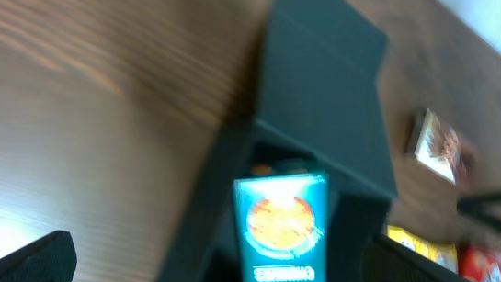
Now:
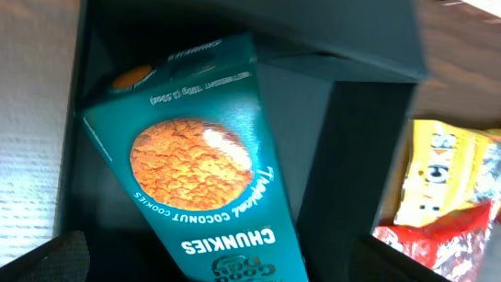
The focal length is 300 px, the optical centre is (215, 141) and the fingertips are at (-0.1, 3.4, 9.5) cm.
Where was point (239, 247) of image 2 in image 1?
[291, 280]
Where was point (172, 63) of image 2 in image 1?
[283, 166]
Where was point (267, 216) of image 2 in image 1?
[313, 260]
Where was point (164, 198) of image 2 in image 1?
[259, 238]
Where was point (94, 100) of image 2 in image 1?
[245, 176]
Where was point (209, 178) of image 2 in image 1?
[290, 229]
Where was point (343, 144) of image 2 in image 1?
[346, 232]
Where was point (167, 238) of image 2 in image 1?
[246, 268]
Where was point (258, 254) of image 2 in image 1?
out of view
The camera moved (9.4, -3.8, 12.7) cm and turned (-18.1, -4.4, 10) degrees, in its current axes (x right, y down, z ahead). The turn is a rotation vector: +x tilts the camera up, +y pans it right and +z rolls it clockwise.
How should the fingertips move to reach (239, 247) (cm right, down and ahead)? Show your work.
Same point in image 1: (291, 280)
Lens distortion: small
With the camera's turn undone = (291, 280) rotated by (18.1, 4.4, -10) degrees = (323, 163)
Shift in x = 323 - 239 = 84 px
Pixels from centre = 323 - 215 = 108 px
Depth = (focal length * move right - pixels from centre * move ahead) / shift = (300 * 9.4 - 108 * 12.7) / 84 = (2820 - 1371.6) / 84 = 1448.4 / 84 = 17.2 cm
Right of the camera = (x - centre x) * depth / focal length = (239 - 215) * 17.2 / 300 = 1.4 cm
Down from the camera = (y - centre y) * depth / focal length = (247 - 141) * 17.2 / 300 = 6.1 cm
Offset = (right, down, depth) - fingertips = (1.4, 6.1, 17.2) - (-0.1, 3.4, 9.5) = (1.5, 2.7, 7.7) cm
Between the fingers? no
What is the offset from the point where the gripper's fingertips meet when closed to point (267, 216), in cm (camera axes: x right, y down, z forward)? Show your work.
Same point in image 1: (313, 260)
Lens distortion: small
With the camera's turn undone = (313, 260) rotated by (18.1, 4.4, -10) degrees = (343, 142)
Shift in x = 343 - 267 = 76 px
Pixels from centre = 343 - 215 = 128 px
Depth = (focal length * move right - pixels from centre * move ahead) / shift = (300 * 9.4 - 128 * 12.7) / 76 = (2820 - 1625.6) / 76 = 1194.4 / 76 = 15.7 cm
Right of the camera = (x - centre x) * depth / focal length = (267 - 215) * 15.7 / 300 = 2.7 cm
Down from the camera = (y - centre y) * depth / focal length = (216 - 141) * 15.7 / 300 = 3.9 cm
Offset = (right, down, depth) - fingertips = (2.7, 3.9, 15.7) - (-0.1, 3.4, 9.5) = (2.8, 0.5, 6.2) cm
Between the fingers? no
